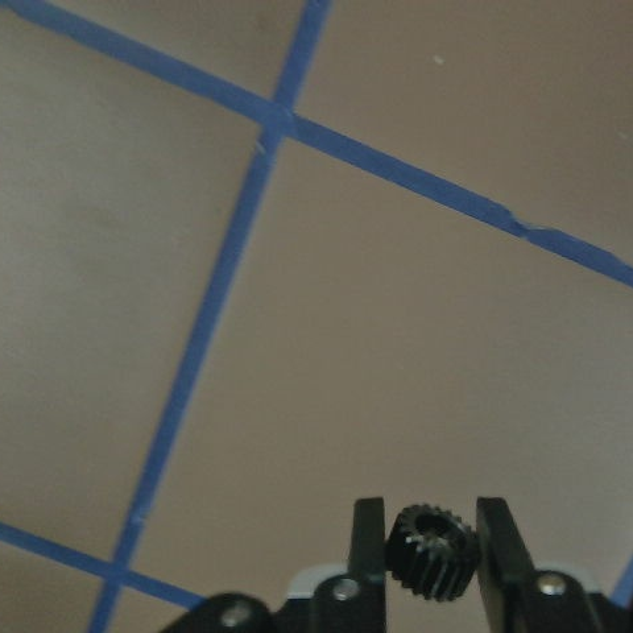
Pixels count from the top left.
The small black toothed bearing gear is roughly 2 centimeters across.
From the viewpoint of this photo, the small black toothed bearing gear is 14 centimeters away.
